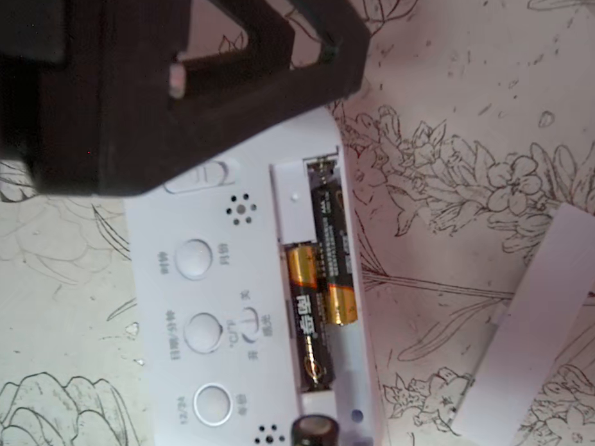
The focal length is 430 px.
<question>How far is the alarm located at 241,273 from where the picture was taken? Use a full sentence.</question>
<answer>From the lens, the alarm located at 241,273 is about 14.1 cm away.</answer>
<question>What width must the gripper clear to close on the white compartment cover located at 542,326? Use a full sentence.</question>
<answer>The white compartment cover located at 542,326 is roughly 2.6 cm across.</answer>
